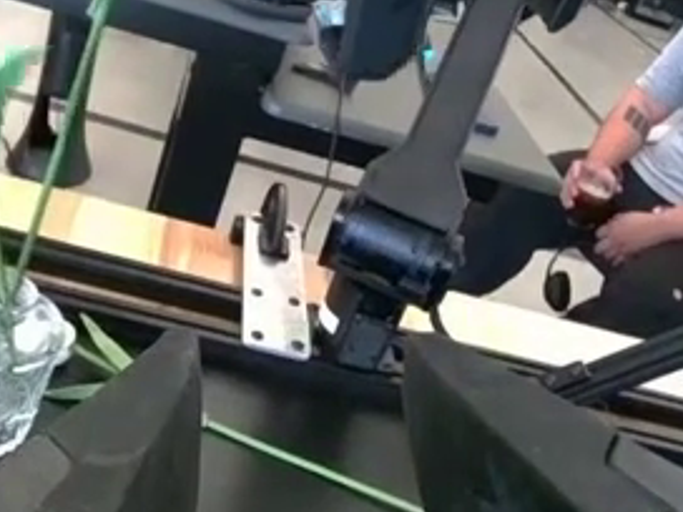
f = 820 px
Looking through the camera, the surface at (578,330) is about 78.5 centimetres away.
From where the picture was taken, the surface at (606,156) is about 187.1 centimetres away.
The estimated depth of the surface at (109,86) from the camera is 278.4 centimetres.
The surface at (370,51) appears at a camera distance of 26.9 centimetres.
